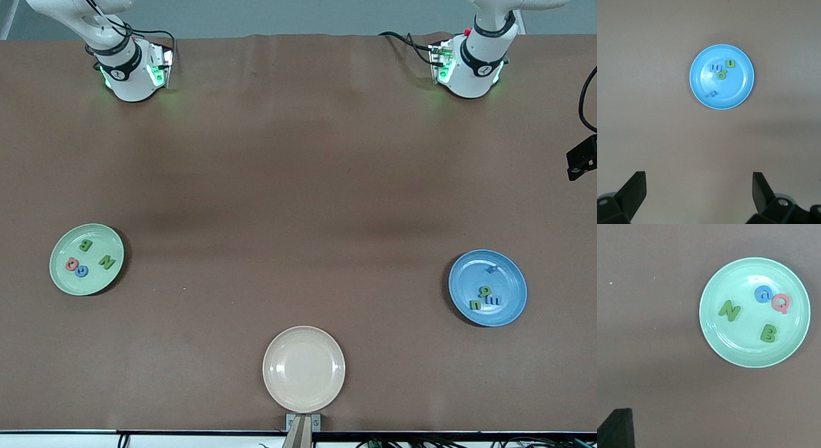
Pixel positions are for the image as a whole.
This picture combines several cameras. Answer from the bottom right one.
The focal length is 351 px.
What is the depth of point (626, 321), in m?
0.65
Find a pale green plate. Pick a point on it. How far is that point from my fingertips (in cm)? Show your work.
Where the fingertips would meet: at (736, 413), depth ≈ 16.4 cm
Pale green plate: at (794, 334), depth ≈ 63.4 cm
Forward = object depth − fingertip depth = 63.4 − 16.4 = 47.0 cm
Right of the fingertips ≈ 7.3 cm
Down from the fingertips ≈ 2.8 cm
Distance = √(forward² + right² + down²) = √(47.0² + 7.3² + 2.8²) = 47.6 cm
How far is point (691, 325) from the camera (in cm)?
64.8
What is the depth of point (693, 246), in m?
0.64
